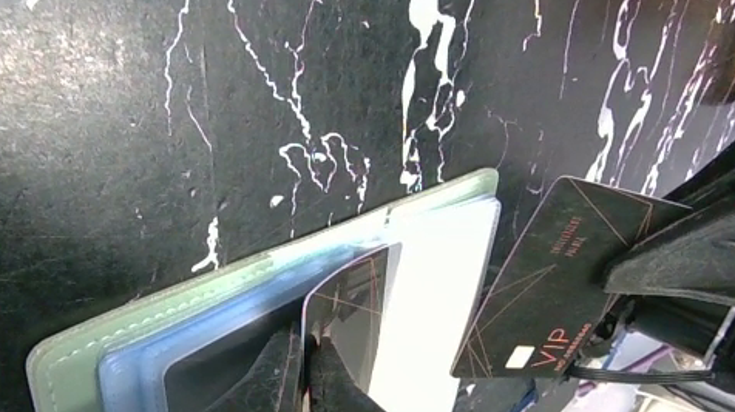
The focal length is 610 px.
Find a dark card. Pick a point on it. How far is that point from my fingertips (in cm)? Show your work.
Where the fingertips would meet: at (304, 350), depth ≈ 14.9 cm
Dark card: at (544, 306), depth ≈ 21.8 cm
Forward = object depth - fingertip depth = 21.8 - 14.9 = 6.9 cm
Right of the fingertips ≈ 8.6 cm
Down from the fingertips ≈ -0.7 cm
Total distance = √(forward² + right² + down²) = √(6.9² + 8.6² + (-0.7)²) = 11.0 cm
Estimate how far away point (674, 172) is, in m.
0.403
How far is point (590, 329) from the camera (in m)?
0.231
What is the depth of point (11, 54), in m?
0.086
